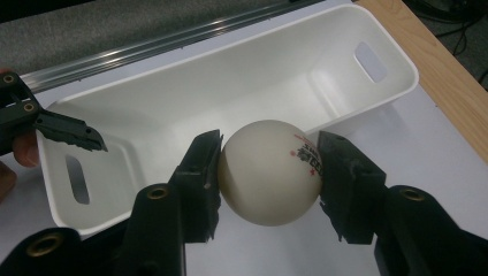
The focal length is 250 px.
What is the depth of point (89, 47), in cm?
114.9
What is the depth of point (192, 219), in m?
0.076
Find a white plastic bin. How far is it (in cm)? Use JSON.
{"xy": [312, 71], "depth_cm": 29.9}
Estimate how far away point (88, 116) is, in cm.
20.0
